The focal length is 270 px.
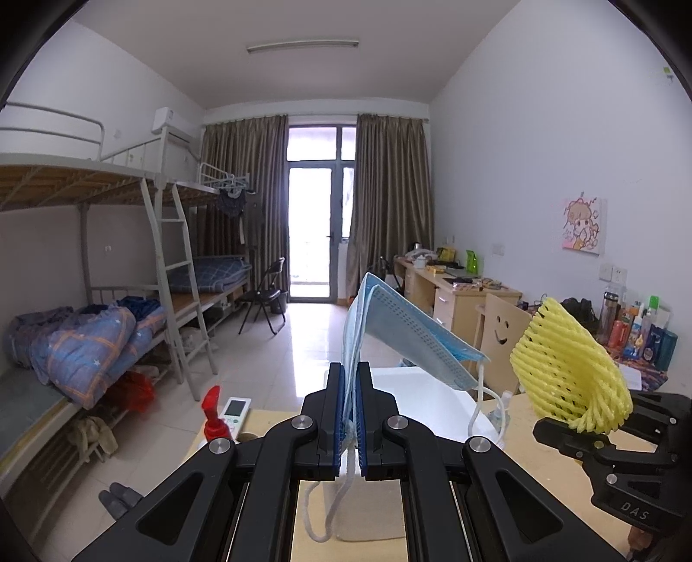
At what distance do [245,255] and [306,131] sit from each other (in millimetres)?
2014

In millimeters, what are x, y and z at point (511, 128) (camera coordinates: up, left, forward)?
(1330, -1262, 1437)

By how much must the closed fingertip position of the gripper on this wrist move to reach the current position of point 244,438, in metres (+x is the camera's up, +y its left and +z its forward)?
(-0.206, 0.180, 0.265)

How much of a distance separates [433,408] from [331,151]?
3832 mm

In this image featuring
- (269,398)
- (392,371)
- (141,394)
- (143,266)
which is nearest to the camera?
(392,371)

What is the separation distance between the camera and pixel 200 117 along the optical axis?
9.295 feet

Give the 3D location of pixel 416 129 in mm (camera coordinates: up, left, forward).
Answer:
(2449, -980, 3138)

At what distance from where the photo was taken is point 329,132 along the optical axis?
3310mm

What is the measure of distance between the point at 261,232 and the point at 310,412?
3.654 m

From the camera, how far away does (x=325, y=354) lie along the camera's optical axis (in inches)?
92.16

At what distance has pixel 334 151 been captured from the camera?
338.7 cm

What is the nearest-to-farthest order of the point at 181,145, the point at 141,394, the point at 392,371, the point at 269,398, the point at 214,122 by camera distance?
the point at 392,371 → the point at 141,394 → the point at 269,398 → the point at 181,145 → the point at 214,122

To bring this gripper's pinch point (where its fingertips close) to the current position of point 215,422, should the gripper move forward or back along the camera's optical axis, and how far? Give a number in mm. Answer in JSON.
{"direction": "forward", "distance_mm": 77}

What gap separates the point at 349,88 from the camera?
9.192 feet

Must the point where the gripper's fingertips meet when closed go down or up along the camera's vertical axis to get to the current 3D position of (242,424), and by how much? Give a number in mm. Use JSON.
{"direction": "down", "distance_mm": 190}

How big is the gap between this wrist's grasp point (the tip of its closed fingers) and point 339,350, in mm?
2325

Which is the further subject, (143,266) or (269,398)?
(143,266)

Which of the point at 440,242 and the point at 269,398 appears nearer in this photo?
the point at 269,398

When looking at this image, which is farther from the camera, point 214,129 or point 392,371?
point 214,129

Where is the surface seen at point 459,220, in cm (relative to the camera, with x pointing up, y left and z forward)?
(88.1, -122.2, 266.1)

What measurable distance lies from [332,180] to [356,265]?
1257 millimetres

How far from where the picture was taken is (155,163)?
2181 mm

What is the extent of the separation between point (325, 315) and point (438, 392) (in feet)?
9.939

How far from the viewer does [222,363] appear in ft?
6.630

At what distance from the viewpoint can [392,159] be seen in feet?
10.652

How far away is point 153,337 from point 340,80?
139.32 inches

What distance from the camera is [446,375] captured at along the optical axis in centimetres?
15.6
